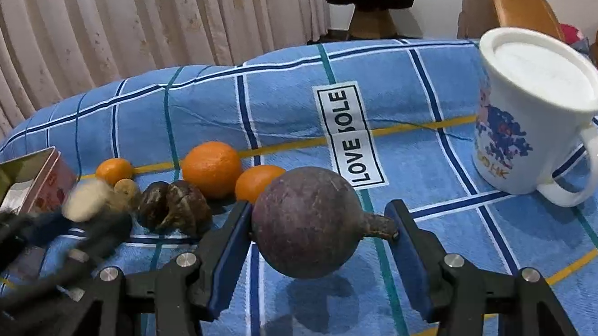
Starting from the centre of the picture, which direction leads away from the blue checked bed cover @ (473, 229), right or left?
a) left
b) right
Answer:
a) left
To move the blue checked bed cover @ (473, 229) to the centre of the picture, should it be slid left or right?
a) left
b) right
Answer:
a) left
